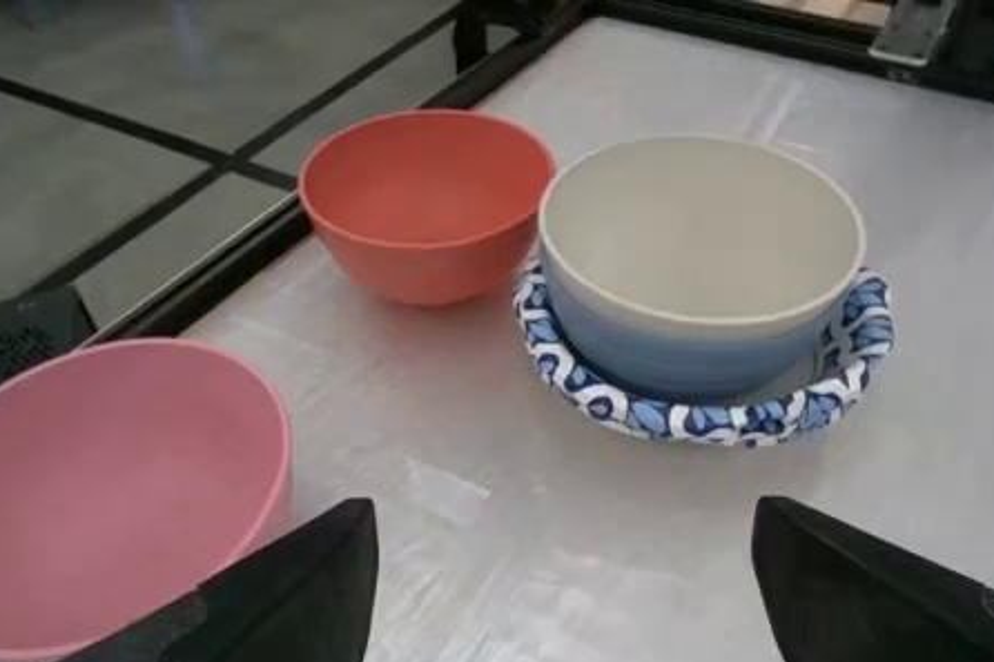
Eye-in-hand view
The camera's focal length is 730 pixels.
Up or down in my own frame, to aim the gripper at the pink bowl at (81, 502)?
The gripper should go down.
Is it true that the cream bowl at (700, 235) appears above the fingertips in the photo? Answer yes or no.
Yes.
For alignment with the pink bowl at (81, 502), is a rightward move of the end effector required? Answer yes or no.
no
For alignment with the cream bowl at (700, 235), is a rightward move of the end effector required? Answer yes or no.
yes
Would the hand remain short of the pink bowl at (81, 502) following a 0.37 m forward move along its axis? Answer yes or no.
no
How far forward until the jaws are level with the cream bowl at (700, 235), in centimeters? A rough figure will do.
About 31 cm, forward only.
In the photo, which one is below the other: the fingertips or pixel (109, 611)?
In the photo, pixel (109, 611) is below the fingertips.
